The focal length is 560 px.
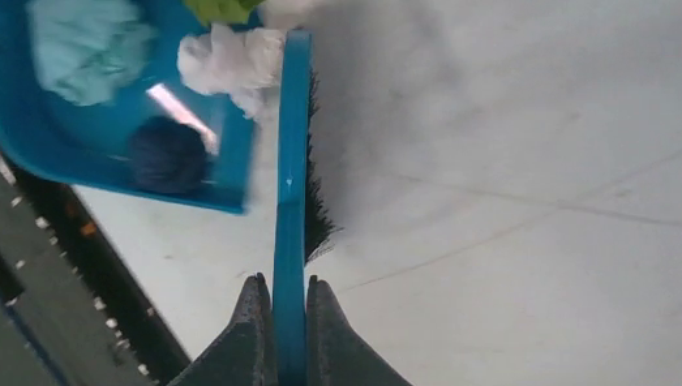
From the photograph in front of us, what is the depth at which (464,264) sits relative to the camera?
260 mm

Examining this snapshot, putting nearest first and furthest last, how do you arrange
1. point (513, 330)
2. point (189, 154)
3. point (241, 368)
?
point (241, 368), point (189, 154), point (513, 330)

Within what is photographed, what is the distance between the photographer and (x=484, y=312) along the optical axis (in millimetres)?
267

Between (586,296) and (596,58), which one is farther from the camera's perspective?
(586,296)

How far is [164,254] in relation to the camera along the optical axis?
0.286 m

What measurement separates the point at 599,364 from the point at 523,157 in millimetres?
108

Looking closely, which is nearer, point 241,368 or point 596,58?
point 241,368

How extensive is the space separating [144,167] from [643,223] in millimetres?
213

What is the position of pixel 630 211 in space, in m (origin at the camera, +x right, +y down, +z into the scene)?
(0.119, 0.008, 0.240)

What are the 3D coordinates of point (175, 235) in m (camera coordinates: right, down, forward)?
(-0.085, 0.022, 0.281)

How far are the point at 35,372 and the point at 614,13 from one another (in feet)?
1.154

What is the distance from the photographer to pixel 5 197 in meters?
0.288

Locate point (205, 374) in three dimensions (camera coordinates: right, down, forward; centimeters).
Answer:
(-2.0, 2.7, 8.1)

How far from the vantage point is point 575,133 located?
0.233m

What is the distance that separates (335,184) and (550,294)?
0.357 feet

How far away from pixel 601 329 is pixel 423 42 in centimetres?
15.2

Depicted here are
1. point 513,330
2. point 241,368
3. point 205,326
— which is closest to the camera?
point 241,368

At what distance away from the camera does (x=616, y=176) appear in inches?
9.31

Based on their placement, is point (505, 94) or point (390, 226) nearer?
point (505, 94)

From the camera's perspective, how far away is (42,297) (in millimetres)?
306

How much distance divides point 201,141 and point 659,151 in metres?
0.188

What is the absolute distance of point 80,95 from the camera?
0.771ft

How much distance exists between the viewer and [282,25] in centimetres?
23.6
